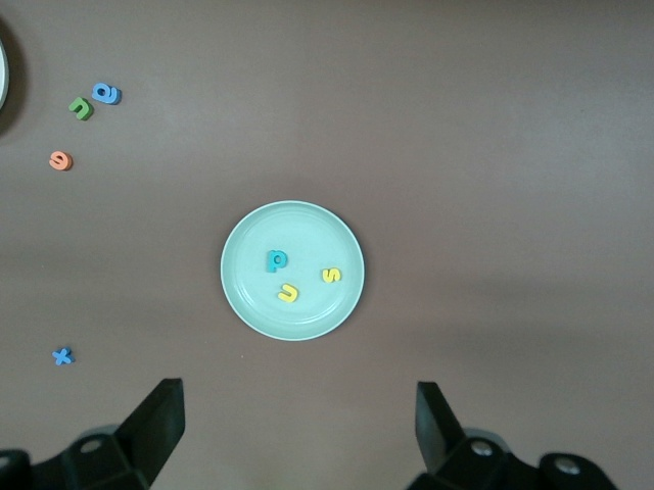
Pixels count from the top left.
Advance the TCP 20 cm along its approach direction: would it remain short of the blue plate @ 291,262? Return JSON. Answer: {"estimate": true}
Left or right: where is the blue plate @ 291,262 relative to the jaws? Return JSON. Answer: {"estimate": "left"}
